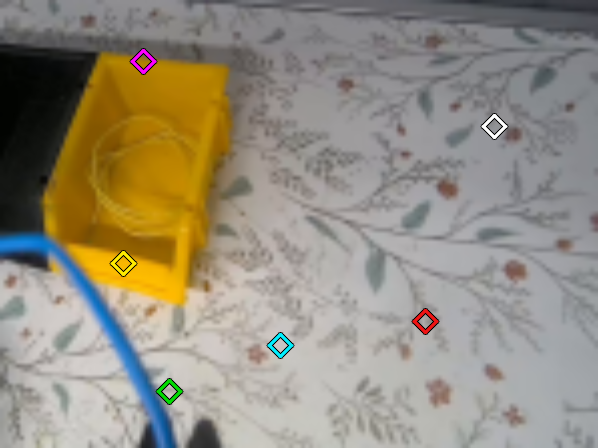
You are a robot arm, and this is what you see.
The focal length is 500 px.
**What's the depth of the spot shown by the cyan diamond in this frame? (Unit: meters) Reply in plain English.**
0.406 meters or so.

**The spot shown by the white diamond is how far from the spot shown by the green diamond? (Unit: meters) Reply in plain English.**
About 0.345 meters.

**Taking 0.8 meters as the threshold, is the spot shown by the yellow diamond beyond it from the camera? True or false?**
False

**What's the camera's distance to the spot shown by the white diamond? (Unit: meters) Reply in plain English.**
I'd say 0.476 meters.

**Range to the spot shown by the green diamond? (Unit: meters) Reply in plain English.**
0.392 meters or so.

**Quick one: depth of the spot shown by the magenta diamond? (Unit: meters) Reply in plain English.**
Roughly 0.406 meters.

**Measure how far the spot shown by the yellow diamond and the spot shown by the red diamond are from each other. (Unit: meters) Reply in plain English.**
My estimate is 0.234 meters.

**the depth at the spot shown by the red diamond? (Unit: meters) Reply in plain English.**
Somewhere near 0.415 meters.

